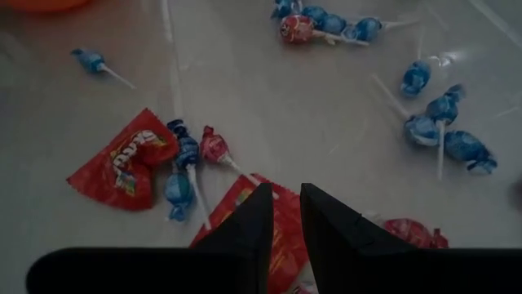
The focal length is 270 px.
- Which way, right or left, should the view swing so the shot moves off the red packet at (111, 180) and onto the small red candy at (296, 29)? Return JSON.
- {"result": "right"}
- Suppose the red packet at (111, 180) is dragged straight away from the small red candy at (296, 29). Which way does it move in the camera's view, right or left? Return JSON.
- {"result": "left"}
